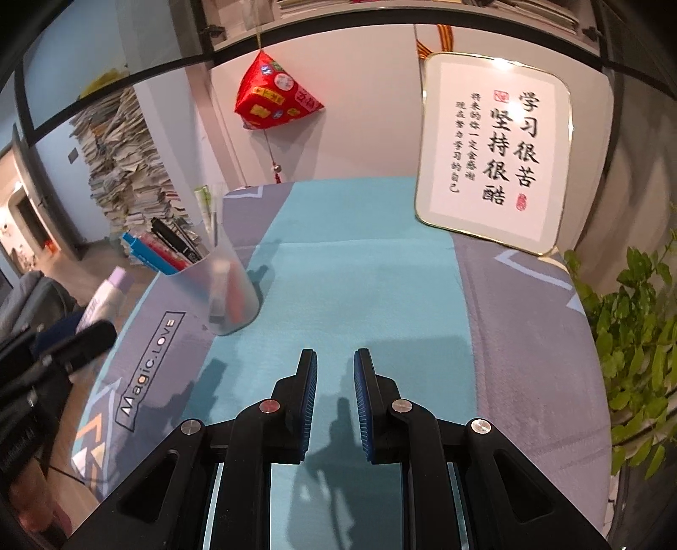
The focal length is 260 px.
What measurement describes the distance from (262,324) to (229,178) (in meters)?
0.596

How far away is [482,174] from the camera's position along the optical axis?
25.0cm

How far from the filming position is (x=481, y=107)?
21.5 cm

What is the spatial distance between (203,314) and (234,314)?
31 millimetres

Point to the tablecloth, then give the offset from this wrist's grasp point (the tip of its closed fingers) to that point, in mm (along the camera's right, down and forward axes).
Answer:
(359, 274), offset (23, -52, 145)

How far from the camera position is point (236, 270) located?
226mm

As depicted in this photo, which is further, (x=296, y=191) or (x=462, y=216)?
(x=296, y=191)

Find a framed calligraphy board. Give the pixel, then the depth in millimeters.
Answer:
(491, 152), 233 millimeters

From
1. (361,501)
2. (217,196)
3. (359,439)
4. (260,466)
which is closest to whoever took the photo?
(260,466)

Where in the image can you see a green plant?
(634, 339)

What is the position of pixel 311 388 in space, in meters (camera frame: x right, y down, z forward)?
(-0.010, 0.038, 0.094)

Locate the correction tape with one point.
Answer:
(106, 296)

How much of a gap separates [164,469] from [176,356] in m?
0.231

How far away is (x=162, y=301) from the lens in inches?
11.83

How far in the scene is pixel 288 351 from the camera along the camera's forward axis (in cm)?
22.7

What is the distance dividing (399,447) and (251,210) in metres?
0.425

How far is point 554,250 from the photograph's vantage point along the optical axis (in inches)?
9.74

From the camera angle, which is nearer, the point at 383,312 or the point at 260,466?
the point at 260,466

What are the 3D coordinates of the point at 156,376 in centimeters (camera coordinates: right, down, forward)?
(-19.6, 9.5, 22.2)

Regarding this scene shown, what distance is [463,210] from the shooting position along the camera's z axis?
0.915 feet

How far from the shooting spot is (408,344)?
212mm
